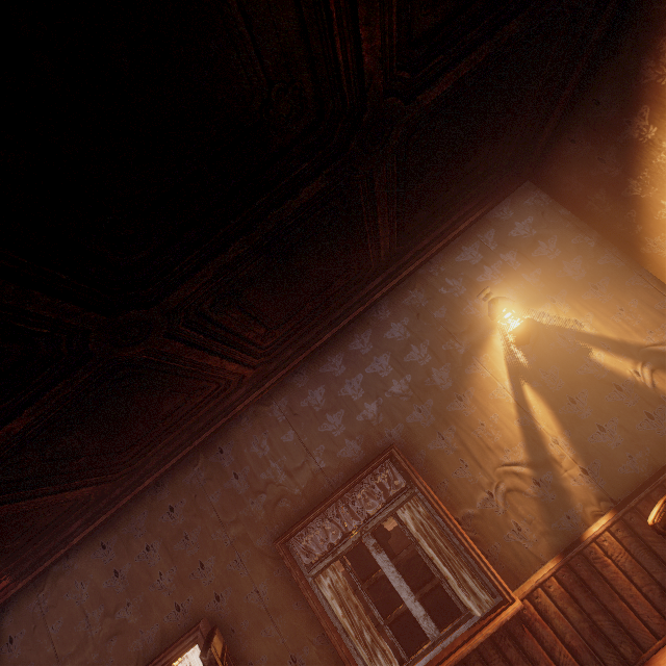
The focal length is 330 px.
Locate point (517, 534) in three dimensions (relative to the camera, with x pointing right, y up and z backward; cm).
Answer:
(169, -184, -305)

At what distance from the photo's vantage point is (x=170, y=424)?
333 centimetres

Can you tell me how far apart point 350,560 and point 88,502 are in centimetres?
403

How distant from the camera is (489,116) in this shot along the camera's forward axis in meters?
2.66

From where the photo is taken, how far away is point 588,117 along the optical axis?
2.90 meters

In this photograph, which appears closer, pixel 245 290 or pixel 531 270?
pixel 245 290

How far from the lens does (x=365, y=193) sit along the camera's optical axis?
2404 mm

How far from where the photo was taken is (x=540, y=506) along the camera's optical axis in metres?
3.07

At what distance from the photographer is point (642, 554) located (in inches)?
111

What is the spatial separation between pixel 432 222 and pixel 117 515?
4.82 meters

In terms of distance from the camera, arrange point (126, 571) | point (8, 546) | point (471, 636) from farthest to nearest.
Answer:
point (126, 571) > point (8, 546) > point (471, 636)

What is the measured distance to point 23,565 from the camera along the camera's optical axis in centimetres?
375

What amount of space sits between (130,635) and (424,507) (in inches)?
130

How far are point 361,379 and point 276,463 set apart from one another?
1299 millimetres

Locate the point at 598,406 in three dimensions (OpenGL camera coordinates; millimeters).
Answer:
(2545, -702, -3188)

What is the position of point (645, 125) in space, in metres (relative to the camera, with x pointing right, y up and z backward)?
(2.44, 1.62, -2.60)

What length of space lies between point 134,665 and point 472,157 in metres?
5.95

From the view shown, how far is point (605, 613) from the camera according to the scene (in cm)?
277

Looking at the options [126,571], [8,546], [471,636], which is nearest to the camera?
[471,636]

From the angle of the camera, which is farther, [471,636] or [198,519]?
[198,519]

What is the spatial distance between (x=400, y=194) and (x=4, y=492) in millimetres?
3754

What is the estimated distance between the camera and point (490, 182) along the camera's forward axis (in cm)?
378
